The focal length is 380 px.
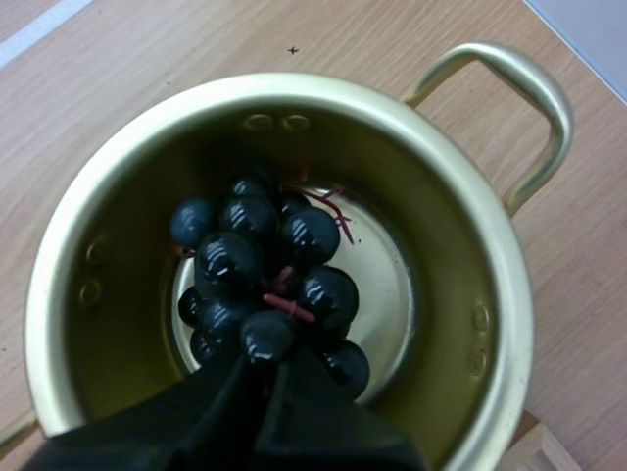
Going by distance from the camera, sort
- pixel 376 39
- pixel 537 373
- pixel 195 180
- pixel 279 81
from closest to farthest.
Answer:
pixel 279 81 → pixel 195 180 → pixel 537 373 → pixel 376 39

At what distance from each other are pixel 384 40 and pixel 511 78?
0.119m

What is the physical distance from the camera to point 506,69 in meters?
0.110

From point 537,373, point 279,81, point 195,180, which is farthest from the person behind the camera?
point 537,373

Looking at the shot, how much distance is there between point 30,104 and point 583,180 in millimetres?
303

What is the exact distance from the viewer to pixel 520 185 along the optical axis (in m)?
0.123

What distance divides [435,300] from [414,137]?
7.6 cm

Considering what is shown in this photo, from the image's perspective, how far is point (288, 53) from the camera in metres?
0.210

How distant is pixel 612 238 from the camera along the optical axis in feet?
0.630

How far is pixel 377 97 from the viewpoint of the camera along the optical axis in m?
0.128

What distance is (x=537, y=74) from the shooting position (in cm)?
10.7

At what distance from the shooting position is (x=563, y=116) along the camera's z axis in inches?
4.18

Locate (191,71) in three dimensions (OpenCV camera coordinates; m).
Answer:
(-0.070, -0.094, 0.211)

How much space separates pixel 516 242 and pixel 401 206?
56 mm

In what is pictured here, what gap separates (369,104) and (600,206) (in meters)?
0.148

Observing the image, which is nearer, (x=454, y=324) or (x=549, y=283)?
(x=454, y=324)

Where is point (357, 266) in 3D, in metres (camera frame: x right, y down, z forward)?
(0.020, 0.013, 0.190)

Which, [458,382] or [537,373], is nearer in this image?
[458,382]

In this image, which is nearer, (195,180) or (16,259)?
(195,180)

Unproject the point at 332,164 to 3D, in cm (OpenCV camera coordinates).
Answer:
(0.7, -3.3, 17.0)

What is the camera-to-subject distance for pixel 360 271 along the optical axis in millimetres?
189

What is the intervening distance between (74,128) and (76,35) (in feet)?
0.182

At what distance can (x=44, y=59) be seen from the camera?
0.214 meters
